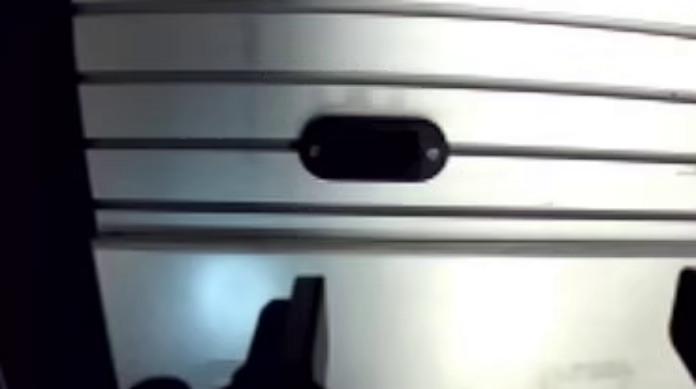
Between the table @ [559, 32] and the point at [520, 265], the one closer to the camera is the table @ [559, 32].
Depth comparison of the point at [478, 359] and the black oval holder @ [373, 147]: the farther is the point at [478, 359].
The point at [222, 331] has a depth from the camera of 22.4 inches.
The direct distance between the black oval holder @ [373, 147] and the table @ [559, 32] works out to 6.0 inches.
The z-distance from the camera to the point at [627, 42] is 18.8 inches.
